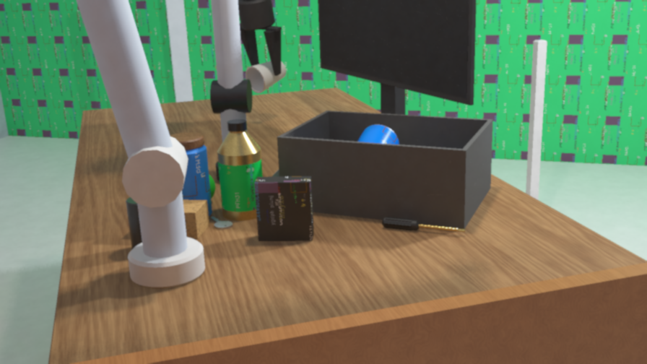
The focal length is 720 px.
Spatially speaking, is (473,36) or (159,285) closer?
(159,285)

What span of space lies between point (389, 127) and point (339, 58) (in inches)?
16.26

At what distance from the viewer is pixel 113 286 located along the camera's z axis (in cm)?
92.3

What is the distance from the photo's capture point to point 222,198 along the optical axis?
113.7 centimetres

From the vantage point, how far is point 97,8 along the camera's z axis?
0.818 metres

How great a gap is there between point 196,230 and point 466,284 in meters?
0.404

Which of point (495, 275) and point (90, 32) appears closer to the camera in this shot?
point (90, 32)

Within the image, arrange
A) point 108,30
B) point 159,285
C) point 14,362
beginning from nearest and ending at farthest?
1. point 108,30
2. point 159,285
3. point 14,362

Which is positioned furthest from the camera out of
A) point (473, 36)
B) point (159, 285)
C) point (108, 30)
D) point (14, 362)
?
point (14, 362)

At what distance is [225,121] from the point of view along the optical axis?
128.9cm

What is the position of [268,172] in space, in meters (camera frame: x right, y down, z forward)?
(-0.103, -0.017, 1.370)

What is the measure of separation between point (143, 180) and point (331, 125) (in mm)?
508

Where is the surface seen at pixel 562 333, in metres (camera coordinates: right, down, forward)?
(0.212, 0.134, 0.642)

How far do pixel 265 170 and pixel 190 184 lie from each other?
0.979ft

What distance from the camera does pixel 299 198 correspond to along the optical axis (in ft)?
3.356

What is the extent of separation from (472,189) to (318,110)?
853 millimetres

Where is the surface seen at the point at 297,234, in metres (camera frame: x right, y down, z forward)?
(-0.038, 0.075, 1.040)

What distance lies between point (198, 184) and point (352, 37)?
24.05 inches

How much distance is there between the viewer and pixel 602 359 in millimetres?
665

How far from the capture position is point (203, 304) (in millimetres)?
866

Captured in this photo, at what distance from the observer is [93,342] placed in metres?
0.790

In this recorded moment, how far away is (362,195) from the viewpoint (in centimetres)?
111.2

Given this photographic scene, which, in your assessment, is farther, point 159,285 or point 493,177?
point 493,177
